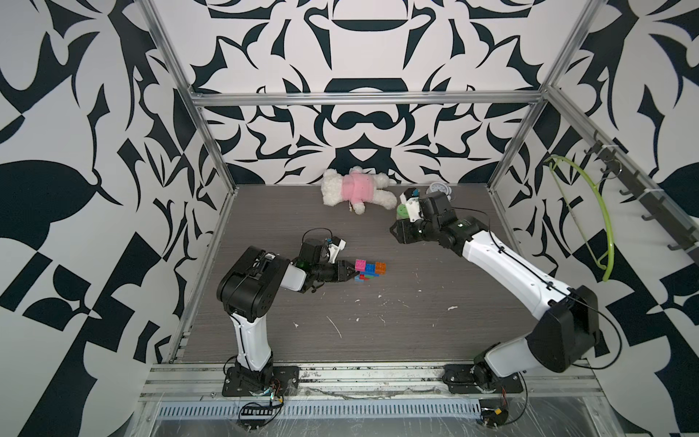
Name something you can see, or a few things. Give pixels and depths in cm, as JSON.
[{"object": "aluminium cage frame", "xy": [563, 397], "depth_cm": 73.5}, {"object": "black hook rack", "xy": [675, 228], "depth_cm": 56.1}, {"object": "white plush toy pink shirt", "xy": [357, 187], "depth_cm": 109.8}]
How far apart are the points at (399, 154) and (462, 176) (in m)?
0.324
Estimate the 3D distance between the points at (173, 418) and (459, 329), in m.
0.817
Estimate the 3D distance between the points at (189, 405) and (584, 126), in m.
1.297
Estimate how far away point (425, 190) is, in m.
1.198
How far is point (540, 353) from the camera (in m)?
0.469
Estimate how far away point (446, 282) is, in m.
0.944
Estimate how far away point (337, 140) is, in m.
1.105
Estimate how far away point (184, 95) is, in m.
0.921
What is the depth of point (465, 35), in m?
0.817
